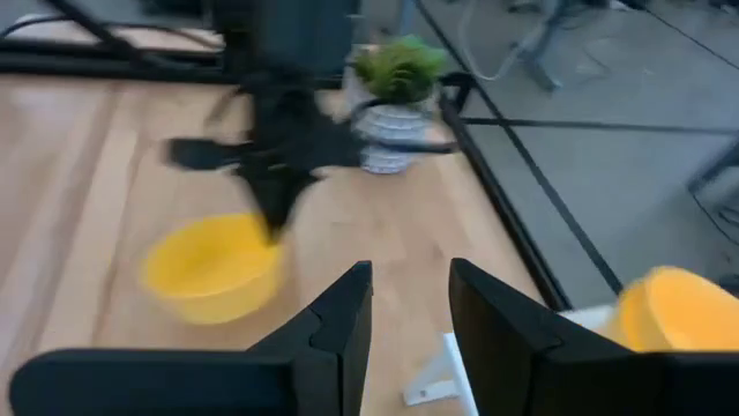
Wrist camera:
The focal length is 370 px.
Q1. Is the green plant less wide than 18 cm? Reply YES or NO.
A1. YES

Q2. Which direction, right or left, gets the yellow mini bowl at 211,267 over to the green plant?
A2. right

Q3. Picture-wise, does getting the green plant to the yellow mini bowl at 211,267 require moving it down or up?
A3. down

